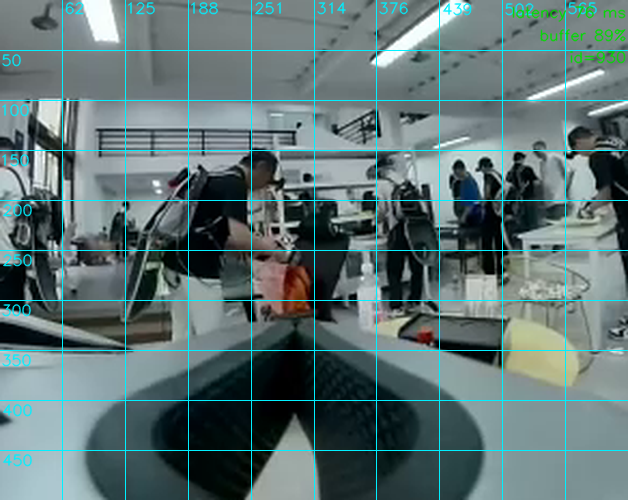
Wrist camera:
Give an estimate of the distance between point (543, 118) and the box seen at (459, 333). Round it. 5.4m
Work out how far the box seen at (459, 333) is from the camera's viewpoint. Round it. 0.7m
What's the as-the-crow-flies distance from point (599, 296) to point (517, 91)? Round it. 4.2m
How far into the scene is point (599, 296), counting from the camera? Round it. 1.7m
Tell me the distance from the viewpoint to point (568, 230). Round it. 2.0m
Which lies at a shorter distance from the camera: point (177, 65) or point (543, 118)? point (177, 65)
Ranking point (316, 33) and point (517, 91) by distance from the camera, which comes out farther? point (517, 91)
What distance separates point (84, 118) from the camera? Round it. 5.1m
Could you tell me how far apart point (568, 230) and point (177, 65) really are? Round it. 4.1m
